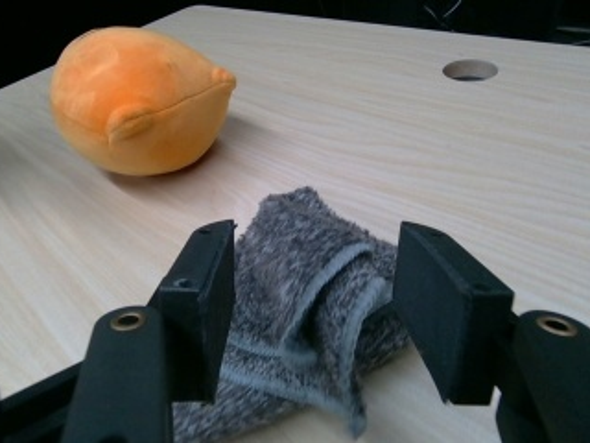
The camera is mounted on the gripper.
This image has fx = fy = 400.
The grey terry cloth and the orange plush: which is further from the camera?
the orange plush
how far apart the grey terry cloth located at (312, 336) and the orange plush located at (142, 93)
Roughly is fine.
0.21 meters
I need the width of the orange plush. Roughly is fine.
0.13 meters
